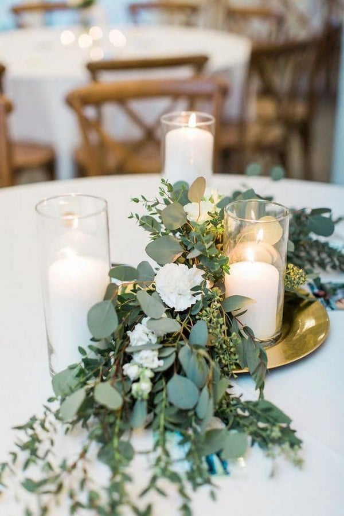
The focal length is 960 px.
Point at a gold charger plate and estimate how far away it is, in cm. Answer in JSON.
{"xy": [298, 333], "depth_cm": 123.2}
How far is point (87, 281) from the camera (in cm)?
110.4
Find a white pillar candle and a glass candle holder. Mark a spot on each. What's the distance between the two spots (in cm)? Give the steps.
White pillar candle: at (73, 304), depth ≈ 110.8 cm
Glass candle holder: at (71, 271), depth ≈ 110.4 cm
Difference across the image ≈ 3.8 cm
Depth difference = 110.8 − 110.4 = 0.4 cm
Distance = √(difference across the image² + depth difference²) = √(3.8² + 0.4²) = 3.8 cm
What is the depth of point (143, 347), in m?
1.053
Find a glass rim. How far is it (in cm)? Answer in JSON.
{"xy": [70, 215], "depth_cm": 112.7}
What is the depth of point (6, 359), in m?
1.214
